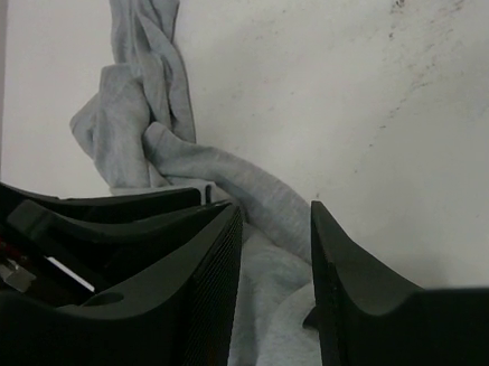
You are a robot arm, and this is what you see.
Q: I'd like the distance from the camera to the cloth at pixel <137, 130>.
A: Roughly 33.0 cm
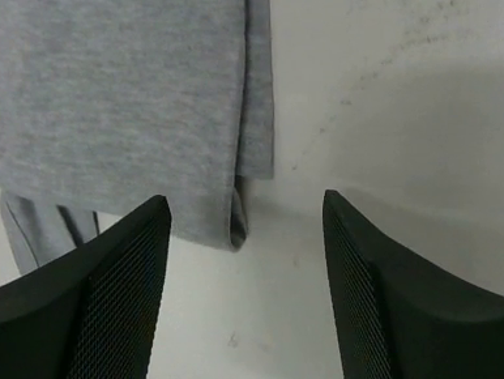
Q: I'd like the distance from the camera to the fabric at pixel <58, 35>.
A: Roughly 22.3 cm
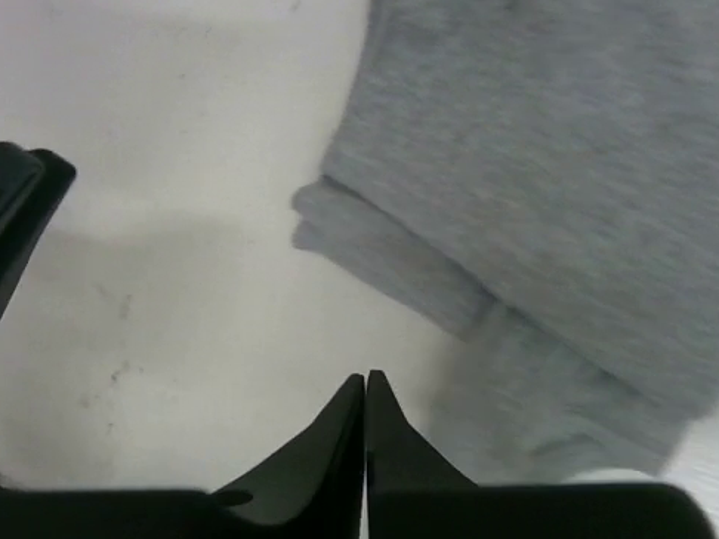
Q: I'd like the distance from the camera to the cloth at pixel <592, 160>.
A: Roughly 22.6 cm
